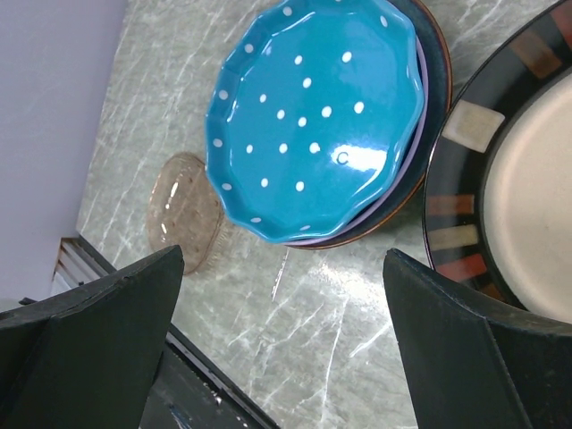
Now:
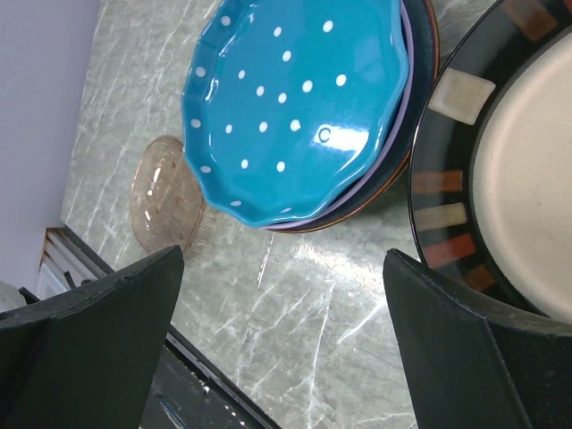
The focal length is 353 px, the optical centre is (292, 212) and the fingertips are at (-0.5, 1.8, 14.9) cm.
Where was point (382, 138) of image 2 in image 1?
[399, 162]
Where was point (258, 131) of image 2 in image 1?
[278, 152]
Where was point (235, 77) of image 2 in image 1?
[256, 100]
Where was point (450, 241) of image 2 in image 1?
[462, 261]
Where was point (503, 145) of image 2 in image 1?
[512, 172]
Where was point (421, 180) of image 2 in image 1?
[435, 202]
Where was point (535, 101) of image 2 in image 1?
[542, 132]
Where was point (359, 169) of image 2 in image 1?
[377, 191]
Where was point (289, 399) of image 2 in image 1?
[301, 411]
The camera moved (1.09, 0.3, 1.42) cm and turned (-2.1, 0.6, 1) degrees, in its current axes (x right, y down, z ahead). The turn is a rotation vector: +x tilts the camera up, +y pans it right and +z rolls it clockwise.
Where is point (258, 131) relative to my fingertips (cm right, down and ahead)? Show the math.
Match in image 1: (278, 152)
Lens distortion: small
Without the rotation = (278, 152) rotated by (2.1, -0.6, -1) degrees = (273, 139)
Parallax in x = 273 - 258 = 15 px
Pixels from centre = 273 - 292 = -19 px
Depth = (focal length * move right - pixels from centre * move ahead) / parallax = (353 * 1.09 - (-19) * 1.42) / 15 = (384.77 - (-26.98)) / 15 = 411.75 / 15 = 27.4 cm
Right of the camera = (x - centre x) * depth / focal length = (258 - 292) * 27.4 / 353 = -2.6 cm
Down from the camera = (y - centre y) * depth / focal length = (131 - 212) * 27.4 / 353 = -6.3 cm
Offset = (right, down, depth) - fingertips = (-2.6, -6.3, 27.4) - (-0.5, 1.8, 14.9) = (-2.1, -8.1, 12.5) cm
If I closed now, would that point be between the fingertips? no
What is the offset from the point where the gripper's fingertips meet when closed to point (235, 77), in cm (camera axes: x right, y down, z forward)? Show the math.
Match in image 1: (256, 100)
Lens distortion: small
Without the rotation = (256, 100) rotated by (2.1, -0.6, -1) degrees = (250, 86)
Parallax in x = 250 - 235 = 15 px
Pixels from centre = 250 - 292 = -42 px
Depth = (focal length * move right - pixels from centre * move ahead) / parallax = (353 * 1.09 - (-42) * 1.42) / 15 = (384.77 - (-59.64)) / 15 = 444.41 / 15 = 29.6 cm
Right of the camera ~ -4.9 cm
Down from the camera ~ -11.5 cm
Offset = (right, down, depth) - fingertips = (-4.9, -11.5, 29.6) - (-0.5, 1.8, 14.9) = (-4.4, -13.3, 14.7) cm
If I closed now, would that point be between the fingertips? no
